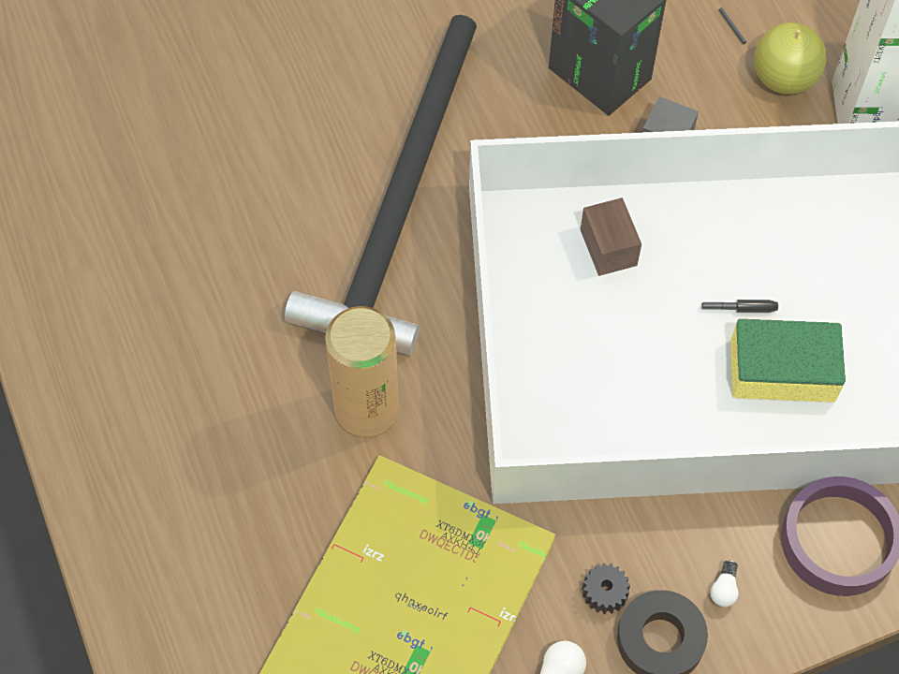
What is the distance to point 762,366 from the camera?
4.467 ft

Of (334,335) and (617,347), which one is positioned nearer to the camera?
(334,335)

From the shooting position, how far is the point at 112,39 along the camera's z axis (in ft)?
5.12

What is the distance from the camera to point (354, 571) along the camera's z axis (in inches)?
51.60

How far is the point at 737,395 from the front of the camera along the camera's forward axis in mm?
1384

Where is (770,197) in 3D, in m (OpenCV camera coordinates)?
(0.283, -0.123, 1.482)

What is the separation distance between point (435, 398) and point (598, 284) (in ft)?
0.58

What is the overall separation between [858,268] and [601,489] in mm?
315

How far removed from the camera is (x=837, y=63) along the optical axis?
1554 mm

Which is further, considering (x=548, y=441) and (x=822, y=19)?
(x=822, y=19)

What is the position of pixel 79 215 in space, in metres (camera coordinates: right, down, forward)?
(-0.324, -0.106, 1.472)

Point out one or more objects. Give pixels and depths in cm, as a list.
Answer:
- gear (608,580): 130.5 cm

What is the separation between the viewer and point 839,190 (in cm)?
148.6

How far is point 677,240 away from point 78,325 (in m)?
0.52

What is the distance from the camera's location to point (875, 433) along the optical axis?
137.7 cm

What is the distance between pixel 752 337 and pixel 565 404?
16.2 cm

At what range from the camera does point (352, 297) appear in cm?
140.8
